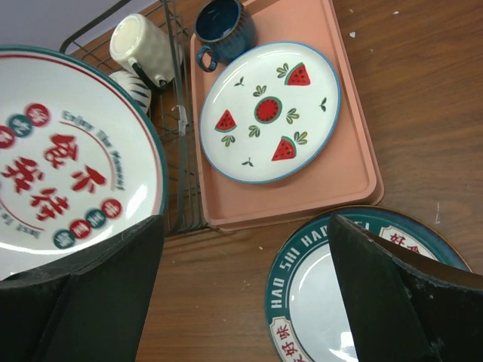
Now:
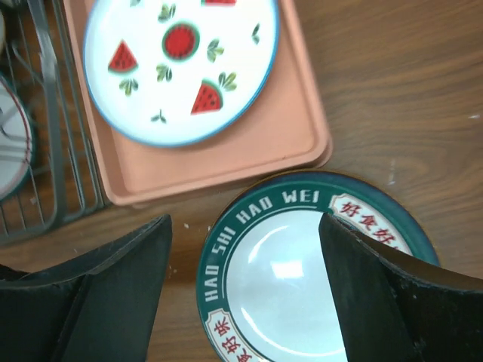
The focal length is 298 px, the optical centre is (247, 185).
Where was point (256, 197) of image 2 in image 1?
[318, 225]
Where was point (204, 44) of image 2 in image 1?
[284, 111]
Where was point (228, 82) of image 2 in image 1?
[301, 138]
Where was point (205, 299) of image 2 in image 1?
[271, 306]
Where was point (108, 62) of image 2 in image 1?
[216, 124]
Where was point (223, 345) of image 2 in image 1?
[283, 347]
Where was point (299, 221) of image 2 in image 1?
hidden
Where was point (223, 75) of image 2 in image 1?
[297, 133]
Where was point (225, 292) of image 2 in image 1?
[287, 302]
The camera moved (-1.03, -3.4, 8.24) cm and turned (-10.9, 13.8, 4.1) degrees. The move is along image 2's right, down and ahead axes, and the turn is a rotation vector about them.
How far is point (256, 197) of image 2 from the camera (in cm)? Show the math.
In image 1: (318, 225)
Lens distortion: small
With the camera's turn undone = (318, 225) rotated by (10.9, -13.8, -4.1) degrees = (245, 165)
Parallax in y = 165 - 197 = -32 px
Pixels from centre = 165 - 185 = -20 px
Depth = (focal length * move down - pixels from centre * move ahead) / parallax = (298 * (-3.4) - (-20) * 8.24) / (-32) = (-1013.2 - (-164.8)) / (-32) = -848.4 / (-32) = 26.5 cm
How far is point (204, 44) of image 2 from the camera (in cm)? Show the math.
In image 1: (284, 111)
Lens distortion: small
With the camera's turn undone = (284, 111) rotated by (10.9, -13.8, -4.1) degrees = (204, 47)
Parallax in y = 47 - 44 = 3 px, too small to triangulate
Depth ~ 28.8 cm
